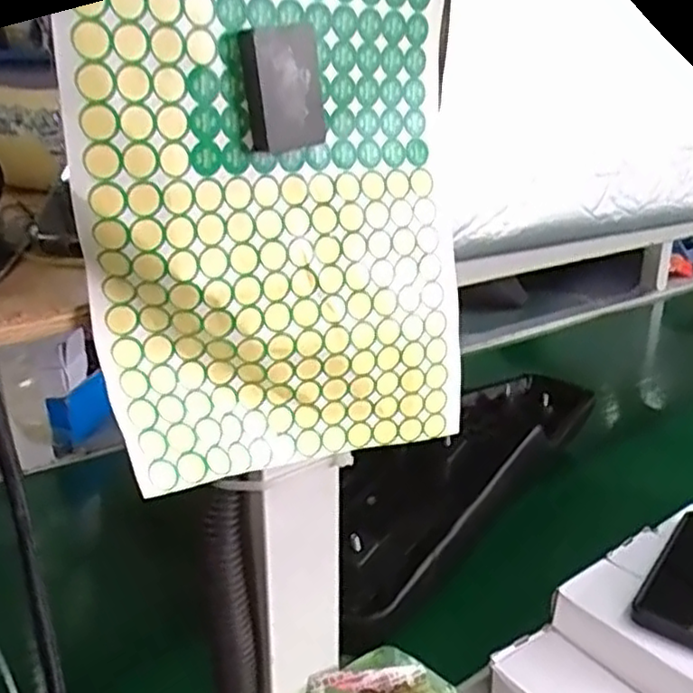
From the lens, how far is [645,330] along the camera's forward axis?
1.76 m

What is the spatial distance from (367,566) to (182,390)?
347 millimetres

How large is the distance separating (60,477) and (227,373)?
0.68 meters

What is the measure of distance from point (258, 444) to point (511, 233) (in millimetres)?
183

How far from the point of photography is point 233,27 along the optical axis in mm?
229

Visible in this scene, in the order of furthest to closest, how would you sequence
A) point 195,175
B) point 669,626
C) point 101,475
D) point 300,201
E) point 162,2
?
1. point 101,475
2. point 669,626
3. point 300,201
4. point 195,175
5. point 162,2

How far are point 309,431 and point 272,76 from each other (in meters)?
0.14

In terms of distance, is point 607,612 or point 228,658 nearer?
point 228,658

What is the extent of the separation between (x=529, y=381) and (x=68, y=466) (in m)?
0.61

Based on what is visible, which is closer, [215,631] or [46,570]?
[215,631]

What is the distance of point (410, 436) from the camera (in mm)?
305

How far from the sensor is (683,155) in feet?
1.50

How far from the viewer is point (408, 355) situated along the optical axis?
11.46 inches

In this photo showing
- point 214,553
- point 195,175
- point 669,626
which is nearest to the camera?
point 195,175

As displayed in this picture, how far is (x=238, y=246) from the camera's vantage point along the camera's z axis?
250 millimetres

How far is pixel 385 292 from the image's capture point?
28.1cm

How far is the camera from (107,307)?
0.25 meters

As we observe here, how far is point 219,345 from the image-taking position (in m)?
0.26

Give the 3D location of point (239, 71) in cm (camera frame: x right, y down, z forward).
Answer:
(-3.6, -9.1, 23.5)

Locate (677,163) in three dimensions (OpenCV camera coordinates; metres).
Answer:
(0.213, -0.118, 0.454)

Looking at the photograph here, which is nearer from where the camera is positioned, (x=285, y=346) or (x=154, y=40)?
(x=154, y=40)

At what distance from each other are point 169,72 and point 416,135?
10.6cm

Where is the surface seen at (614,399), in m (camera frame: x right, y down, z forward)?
(0.699, 0.139, 1.829)
